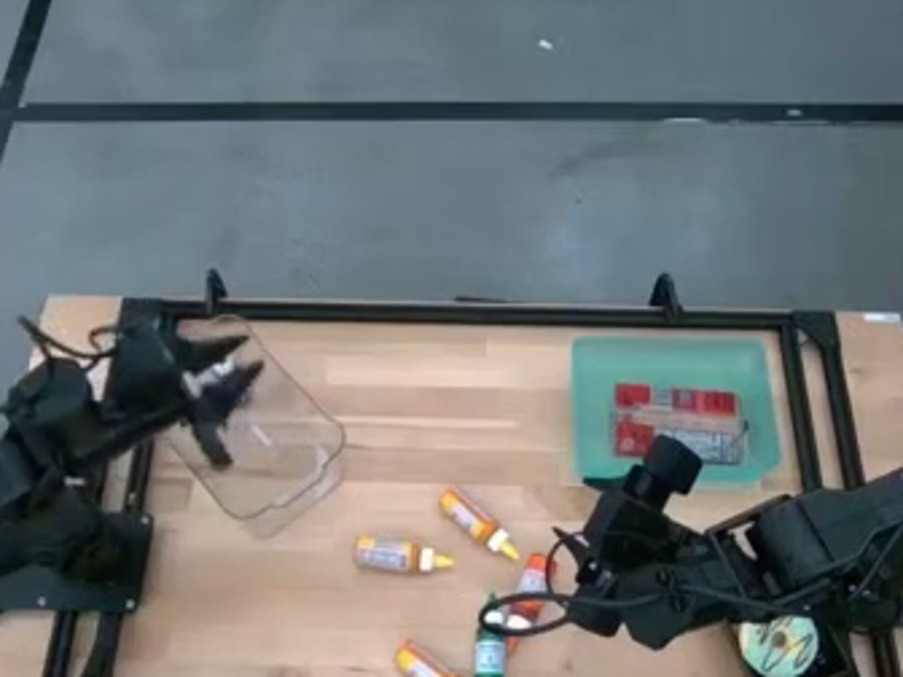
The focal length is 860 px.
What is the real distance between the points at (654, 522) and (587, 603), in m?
0.096
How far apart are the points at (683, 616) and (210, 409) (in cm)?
48.3
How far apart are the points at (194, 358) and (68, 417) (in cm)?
15.7
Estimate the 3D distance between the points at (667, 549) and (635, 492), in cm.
7.7
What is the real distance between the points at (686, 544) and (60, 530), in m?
0.639
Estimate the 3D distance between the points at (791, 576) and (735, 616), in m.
0.069
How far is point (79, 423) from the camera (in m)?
0.769
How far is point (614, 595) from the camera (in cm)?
76.9
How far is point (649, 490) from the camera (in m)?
0.762
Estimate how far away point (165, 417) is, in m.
0.840
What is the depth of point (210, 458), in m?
0.818
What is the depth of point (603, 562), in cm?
70.5
